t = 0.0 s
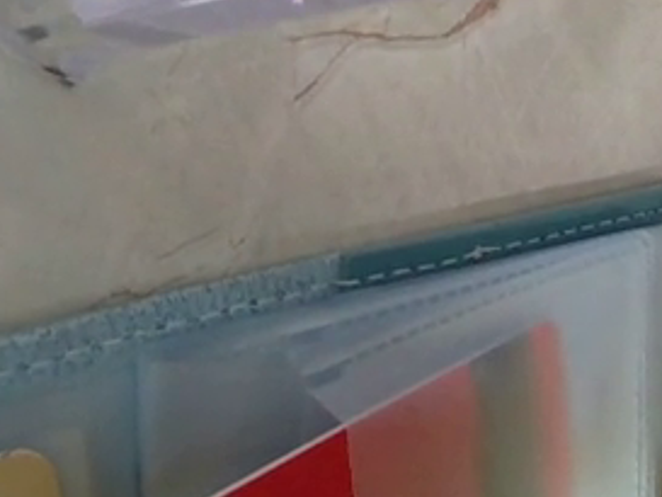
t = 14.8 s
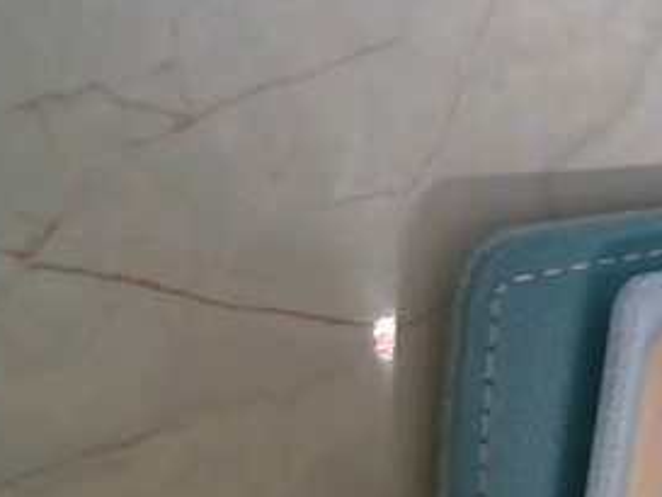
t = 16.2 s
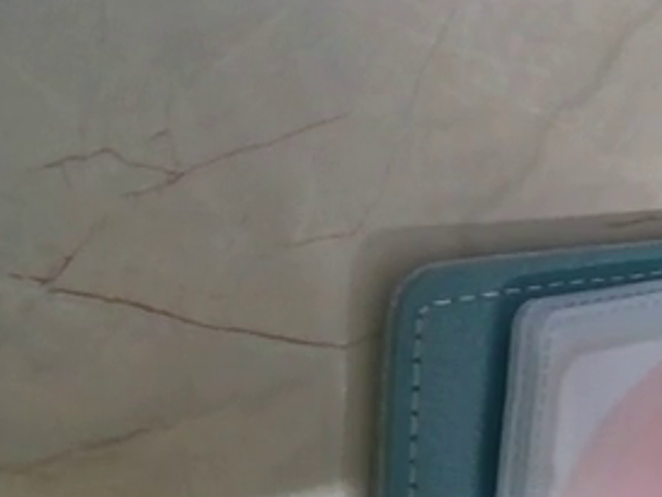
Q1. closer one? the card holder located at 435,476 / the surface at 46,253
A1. The surface at 46,253.

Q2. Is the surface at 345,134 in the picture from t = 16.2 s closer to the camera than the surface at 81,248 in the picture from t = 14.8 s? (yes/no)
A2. No.

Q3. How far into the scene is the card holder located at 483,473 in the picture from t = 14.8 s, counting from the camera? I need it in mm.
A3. Roughly 85 millimeters.

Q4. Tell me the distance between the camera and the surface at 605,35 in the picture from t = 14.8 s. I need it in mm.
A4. Roughly 81 millimeters.

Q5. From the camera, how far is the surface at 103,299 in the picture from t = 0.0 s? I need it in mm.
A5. Roughly 83 millimeters.

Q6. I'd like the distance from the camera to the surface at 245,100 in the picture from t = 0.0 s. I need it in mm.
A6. Roughly 87 millimeters.

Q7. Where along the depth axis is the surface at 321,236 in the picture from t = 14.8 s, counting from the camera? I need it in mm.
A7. Roughly 76 millimeters.

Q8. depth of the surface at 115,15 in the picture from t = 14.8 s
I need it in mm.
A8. Roughly 65 millimeters.

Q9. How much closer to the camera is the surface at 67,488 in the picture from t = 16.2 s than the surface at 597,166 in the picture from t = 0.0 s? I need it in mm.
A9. 22 millimeters.

